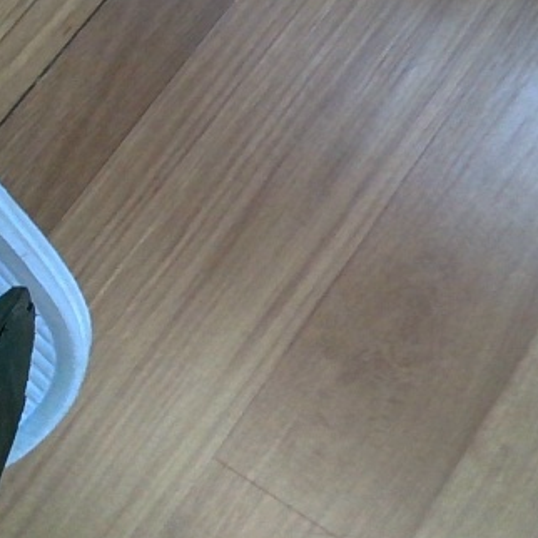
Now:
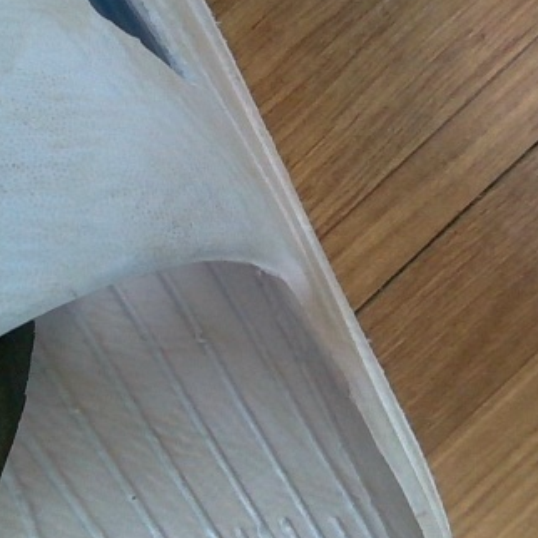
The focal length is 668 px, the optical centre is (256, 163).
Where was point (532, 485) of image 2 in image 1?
[114, 257]
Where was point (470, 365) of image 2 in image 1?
[53, 185]
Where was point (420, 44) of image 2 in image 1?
out of view
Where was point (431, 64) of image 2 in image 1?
out of view
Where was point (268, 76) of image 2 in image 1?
out of view
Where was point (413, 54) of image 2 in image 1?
out of view
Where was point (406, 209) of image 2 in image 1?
out of view
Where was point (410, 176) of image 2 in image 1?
out of view
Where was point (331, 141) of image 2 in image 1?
out of view
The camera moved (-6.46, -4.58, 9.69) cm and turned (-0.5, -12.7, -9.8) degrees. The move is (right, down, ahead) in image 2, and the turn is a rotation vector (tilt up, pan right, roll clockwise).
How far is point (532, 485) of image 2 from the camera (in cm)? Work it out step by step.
Same point in image 1: (114, 257)
Lens distortion: small
Without the rotation = (114, 257) rotated by (0.5, 12.7, 9.8) degrees = (251, 236)
Parallax in x = 251 - 532 = -281 px
Pixels from centre = 251 - 256 = -5 px
Depth = (focal length · move right - pixels from centre · move ahead) / parallax = (668 · (-6.46) - (-5) · 9.69) / (-281) = (-4315.28 - (-48.45)) / (-281) = -4266.83 / (-281) = 15.2 cm
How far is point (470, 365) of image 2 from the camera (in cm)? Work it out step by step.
Same point in image 1: (53, 185)
Lens distortion: small
Without the rotation = (53, 185) rotated by (0.5, 12.7, 9.8) degrees = (206, 157)
Parallax in x = 206 - 470 = -264 px
Pixels from centre = 206 - 256 = -50 px
Depth = (focal length · move right - pixels from centre · move ahead) / parallax = (668 · (-6.46) - (-50) · 9.69) / (-264) = (-4315.28 - (-484.5)) / (-264) = -3830.78 / (-264) = 14.5 cm
